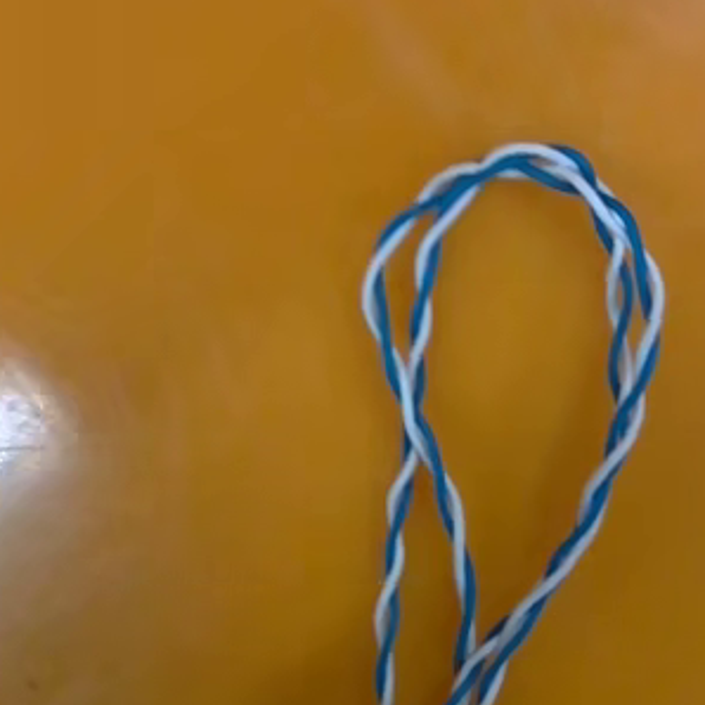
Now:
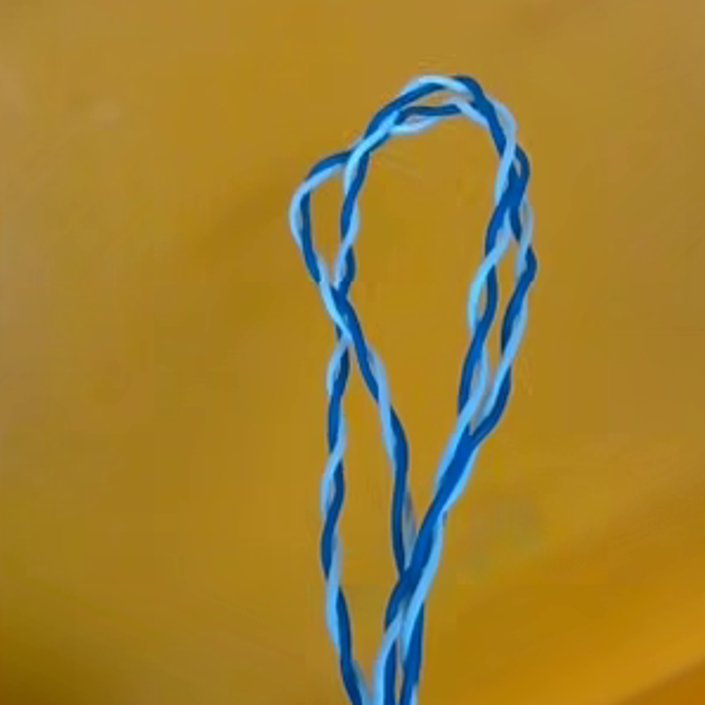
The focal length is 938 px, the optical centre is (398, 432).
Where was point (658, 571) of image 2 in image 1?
out of view
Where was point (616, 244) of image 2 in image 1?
out of view
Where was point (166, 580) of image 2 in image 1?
out of view
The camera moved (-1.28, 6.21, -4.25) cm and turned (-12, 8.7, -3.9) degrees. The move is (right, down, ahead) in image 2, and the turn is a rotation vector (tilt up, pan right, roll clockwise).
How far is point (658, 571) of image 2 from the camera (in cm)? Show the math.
In image 1: out of view, so can't triangulate
Estimated depth ≈ 21.1 cm
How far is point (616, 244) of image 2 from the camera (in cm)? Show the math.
In image 1: out of view, so can't triangulate
Estimated depth ≈ 17.6 cm
